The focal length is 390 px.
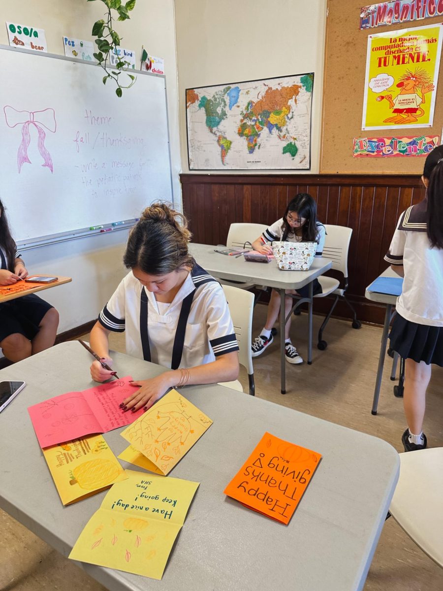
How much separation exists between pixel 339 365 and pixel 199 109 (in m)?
2.66

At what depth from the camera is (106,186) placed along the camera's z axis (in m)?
3.14

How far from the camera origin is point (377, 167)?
291 centimetres

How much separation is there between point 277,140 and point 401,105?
0.98m

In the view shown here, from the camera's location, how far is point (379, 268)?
10.2ft

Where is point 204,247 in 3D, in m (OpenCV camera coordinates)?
(-0.13, -0.36, 2.93)

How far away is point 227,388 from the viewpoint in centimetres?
107

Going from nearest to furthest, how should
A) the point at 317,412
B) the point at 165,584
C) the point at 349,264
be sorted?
the point at 165,584 < the point at 317,412 < the point at 349,264

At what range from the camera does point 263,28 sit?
3.12 m

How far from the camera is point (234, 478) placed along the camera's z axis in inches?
30.0

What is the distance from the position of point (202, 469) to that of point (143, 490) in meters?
0.12

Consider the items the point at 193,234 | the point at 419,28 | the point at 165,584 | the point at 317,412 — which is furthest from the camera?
the point at 193,234

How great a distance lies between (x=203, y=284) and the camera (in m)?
1.24

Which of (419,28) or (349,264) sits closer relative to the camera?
(419,28)

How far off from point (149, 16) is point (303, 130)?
1664 millimetres

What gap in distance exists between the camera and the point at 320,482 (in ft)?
2.46

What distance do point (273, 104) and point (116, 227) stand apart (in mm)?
1677

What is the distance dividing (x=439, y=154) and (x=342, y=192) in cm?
178

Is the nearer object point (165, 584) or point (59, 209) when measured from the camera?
point (165, 584)

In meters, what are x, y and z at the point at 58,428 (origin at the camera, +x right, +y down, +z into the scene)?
(-0.39, 0.32, 0.92)

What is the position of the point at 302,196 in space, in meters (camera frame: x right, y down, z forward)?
(0.53, -0.64, 2.53)

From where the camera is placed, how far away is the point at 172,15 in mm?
3529

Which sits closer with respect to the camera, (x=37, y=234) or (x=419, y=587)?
(x=419, y=587)
